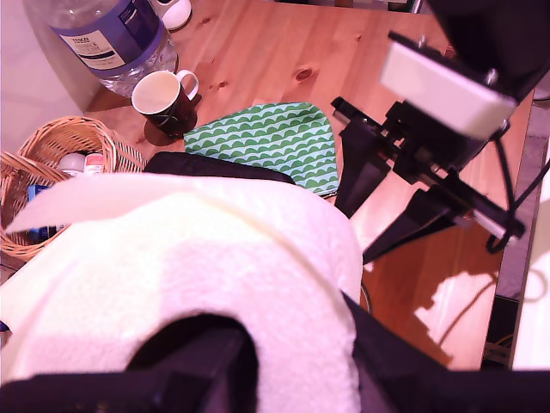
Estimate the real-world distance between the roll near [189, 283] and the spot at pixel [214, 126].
51 cm
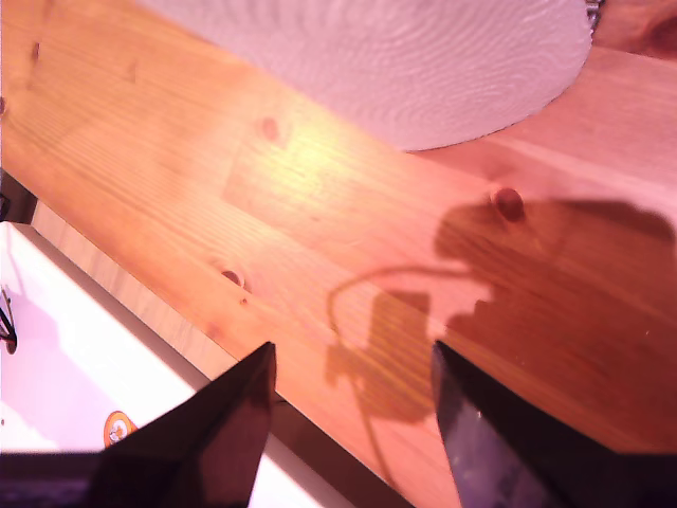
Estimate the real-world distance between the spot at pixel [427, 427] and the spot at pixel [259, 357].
14 cm
